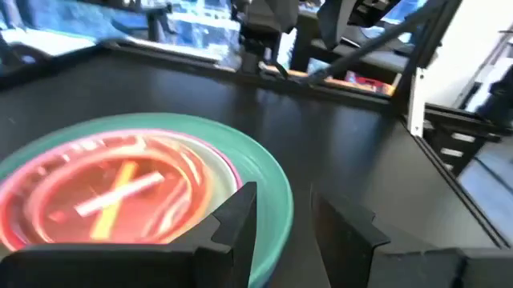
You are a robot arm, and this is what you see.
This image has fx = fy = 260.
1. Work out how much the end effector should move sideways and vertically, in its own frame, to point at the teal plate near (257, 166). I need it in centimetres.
Left 1.2 centimeters, then down 6.6 centimeters.
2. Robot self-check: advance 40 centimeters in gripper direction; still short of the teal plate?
Nope.
